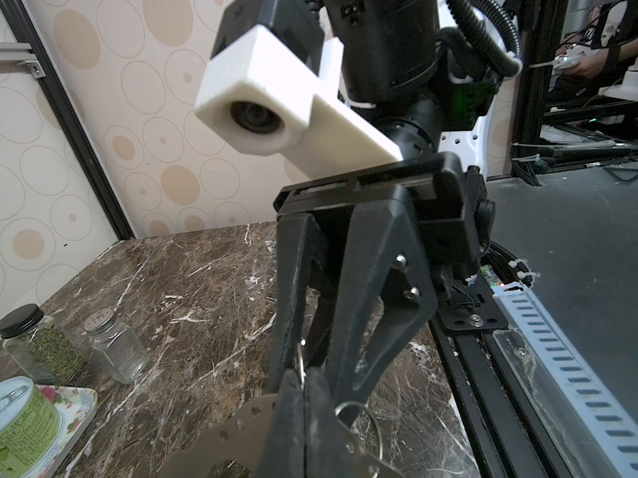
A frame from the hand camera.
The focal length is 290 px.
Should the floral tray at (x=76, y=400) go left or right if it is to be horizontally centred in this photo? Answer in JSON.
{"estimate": "right"}
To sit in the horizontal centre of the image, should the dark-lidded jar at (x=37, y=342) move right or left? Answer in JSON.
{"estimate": "right"}
